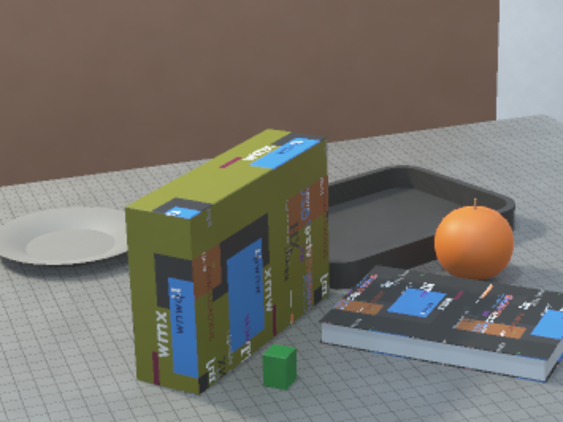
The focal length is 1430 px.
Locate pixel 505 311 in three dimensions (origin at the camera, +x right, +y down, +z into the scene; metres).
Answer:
(0.189, 0.085, 1.218)

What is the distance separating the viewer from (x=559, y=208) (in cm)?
150.7

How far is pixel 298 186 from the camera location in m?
1.226

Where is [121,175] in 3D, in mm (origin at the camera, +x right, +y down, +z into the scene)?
(-185, -41, 1649)

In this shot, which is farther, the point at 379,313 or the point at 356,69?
the point at 356,69

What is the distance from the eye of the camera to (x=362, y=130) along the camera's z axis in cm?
192.1

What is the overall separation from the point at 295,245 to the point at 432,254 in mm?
194

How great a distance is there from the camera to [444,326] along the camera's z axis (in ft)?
3.918

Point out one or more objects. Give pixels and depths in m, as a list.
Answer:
- book [457,322]: 1.199 m
- plate [62,237]: 1.456 m
- box [227,257]: 1.137 m
- block [279,367]: 1.130 m

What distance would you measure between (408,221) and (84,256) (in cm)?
33.3

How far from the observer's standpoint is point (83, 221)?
1.485 m

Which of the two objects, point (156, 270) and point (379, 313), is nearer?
point (156, 270)

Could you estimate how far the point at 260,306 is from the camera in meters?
1.198

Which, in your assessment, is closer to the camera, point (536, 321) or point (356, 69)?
point (536, 321)

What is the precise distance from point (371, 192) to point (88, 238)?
0.316 meters

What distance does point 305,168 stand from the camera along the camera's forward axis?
1232mm

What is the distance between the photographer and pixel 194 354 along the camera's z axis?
1119mm

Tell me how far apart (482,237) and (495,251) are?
0.058 feet
